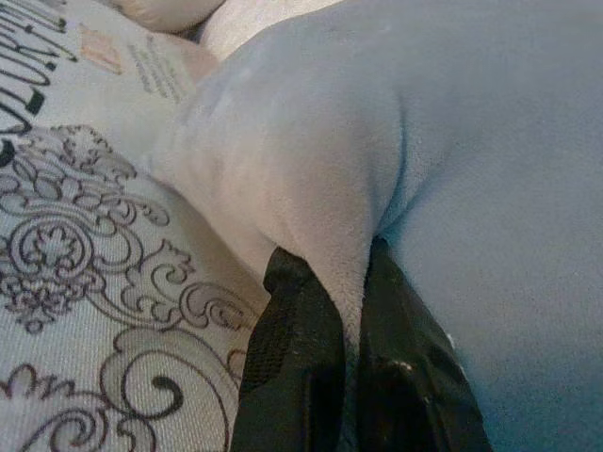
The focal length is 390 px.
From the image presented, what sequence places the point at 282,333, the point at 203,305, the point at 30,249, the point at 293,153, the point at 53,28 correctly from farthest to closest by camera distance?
the point at 53,28, the point at 203,305, the point at 30,249, the point at 293,153, the point at 282,333

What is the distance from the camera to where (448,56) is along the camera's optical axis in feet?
0.373

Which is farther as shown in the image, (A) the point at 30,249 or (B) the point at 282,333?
(A) the point at 30,249

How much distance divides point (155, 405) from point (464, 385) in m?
0.103

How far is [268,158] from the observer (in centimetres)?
9.3

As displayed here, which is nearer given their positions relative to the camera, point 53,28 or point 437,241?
point 437,241

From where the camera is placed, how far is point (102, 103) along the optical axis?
0.972ft

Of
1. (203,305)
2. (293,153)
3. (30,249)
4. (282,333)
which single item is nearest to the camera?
(282,333)

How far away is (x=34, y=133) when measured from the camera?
21.5cm

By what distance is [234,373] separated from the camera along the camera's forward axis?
0.154 meters

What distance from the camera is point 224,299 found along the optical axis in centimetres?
18.5

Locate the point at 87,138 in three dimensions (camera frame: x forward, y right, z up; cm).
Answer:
(24.2, -13.8, 5.7)

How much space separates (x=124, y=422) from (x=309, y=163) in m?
0.096

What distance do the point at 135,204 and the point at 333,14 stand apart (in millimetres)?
142

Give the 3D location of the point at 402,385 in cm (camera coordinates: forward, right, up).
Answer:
(6.0, 1.5, -2.5)

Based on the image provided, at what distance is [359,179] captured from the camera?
0.290ft

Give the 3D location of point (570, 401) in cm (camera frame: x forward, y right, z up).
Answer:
(8.0, 5.6, -3.6)

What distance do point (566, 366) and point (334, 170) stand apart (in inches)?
2.54

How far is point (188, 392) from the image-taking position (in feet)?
0.445

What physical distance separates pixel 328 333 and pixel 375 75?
0.071 m

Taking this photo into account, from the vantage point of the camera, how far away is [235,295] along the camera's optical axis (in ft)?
0.629

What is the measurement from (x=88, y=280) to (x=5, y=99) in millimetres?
158

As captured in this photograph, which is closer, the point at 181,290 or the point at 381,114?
the point at 381,114
